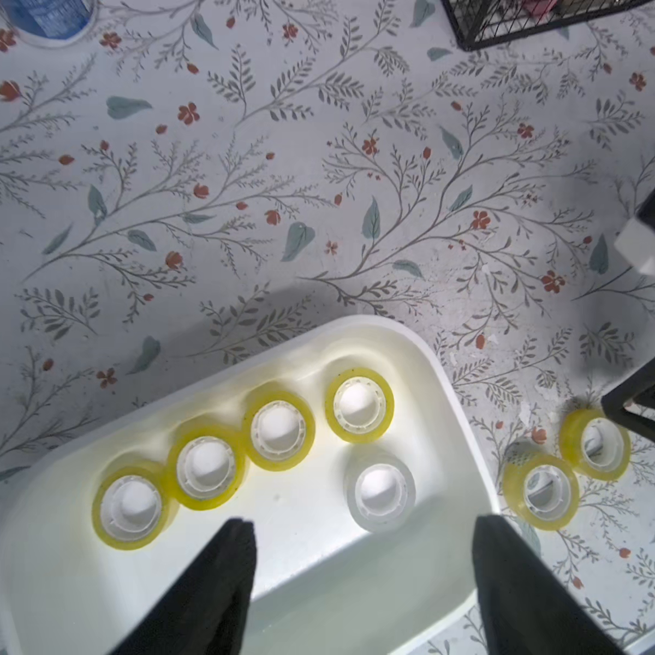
The left/right gap between the gripper fingers and the tape roll seen at (x=595, y=442) measures 18 centimetres right.
